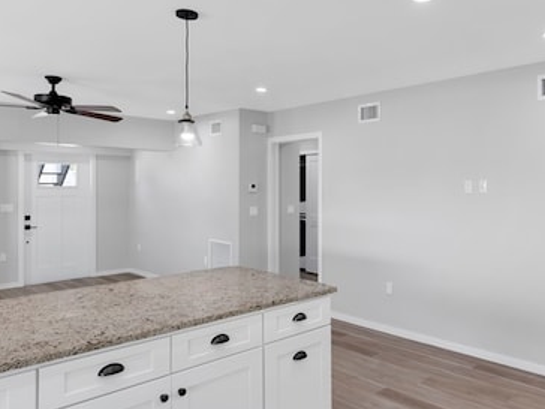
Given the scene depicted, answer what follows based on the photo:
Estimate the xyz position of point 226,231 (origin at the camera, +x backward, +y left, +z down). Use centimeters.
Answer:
(-619, 56, 34)

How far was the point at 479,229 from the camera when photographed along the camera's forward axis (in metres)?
3.85

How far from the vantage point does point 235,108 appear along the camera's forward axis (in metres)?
5.92

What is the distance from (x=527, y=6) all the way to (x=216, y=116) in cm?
459

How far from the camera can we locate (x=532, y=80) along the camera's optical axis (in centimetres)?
342

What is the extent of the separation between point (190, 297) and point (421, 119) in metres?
2.88

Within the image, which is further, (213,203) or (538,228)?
(213,203)

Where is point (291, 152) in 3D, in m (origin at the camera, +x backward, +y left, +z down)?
(-6.27, -0.28, -0.73)

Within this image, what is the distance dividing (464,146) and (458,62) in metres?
0.81

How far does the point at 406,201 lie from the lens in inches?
176

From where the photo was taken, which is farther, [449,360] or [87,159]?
[87,159]

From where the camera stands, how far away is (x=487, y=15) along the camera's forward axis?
8.22ft

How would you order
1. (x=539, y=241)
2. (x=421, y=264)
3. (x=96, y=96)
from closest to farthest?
(x=539, y=241) → (x=421, y=264) → (x=96, y=96)

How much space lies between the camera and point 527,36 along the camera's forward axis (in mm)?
2809

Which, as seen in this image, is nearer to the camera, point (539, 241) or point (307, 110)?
point (539, 241)

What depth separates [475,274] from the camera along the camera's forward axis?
12.8 ft

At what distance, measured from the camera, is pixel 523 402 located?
307 cm

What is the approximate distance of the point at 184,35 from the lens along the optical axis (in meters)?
3.19

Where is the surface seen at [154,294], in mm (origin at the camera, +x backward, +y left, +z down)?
(-2679, 626, 488)

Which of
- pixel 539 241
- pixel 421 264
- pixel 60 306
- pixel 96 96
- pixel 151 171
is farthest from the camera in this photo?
pixel 151 171

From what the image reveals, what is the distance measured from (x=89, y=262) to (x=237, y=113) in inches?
163

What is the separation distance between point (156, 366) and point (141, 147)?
5.34 metres

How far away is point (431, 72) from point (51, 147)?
241 inches
